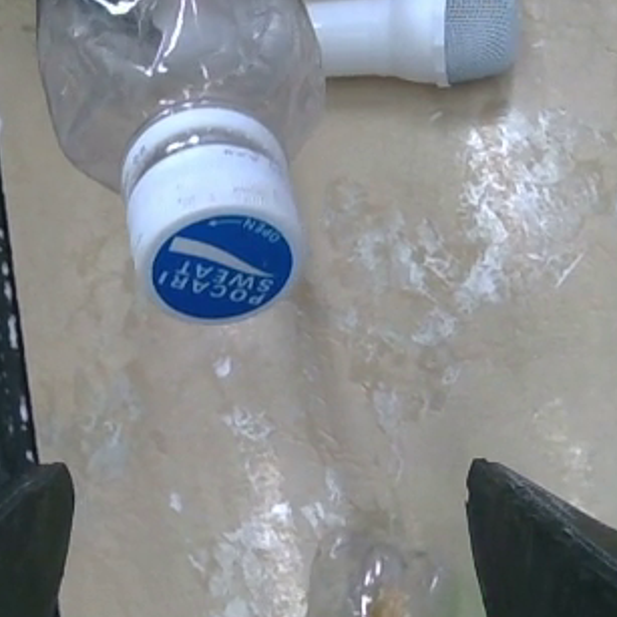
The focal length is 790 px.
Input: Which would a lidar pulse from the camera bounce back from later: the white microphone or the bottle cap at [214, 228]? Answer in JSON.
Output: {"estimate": "the white microphone"}
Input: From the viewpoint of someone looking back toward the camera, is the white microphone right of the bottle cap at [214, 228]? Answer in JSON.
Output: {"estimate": "no"}
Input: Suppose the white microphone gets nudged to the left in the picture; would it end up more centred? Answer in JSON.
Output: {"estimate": "yes"}
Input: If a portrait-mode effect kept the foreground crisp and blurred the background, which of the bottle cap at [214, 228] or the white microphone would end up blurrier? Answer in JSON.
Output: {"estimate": "the white microphone"}
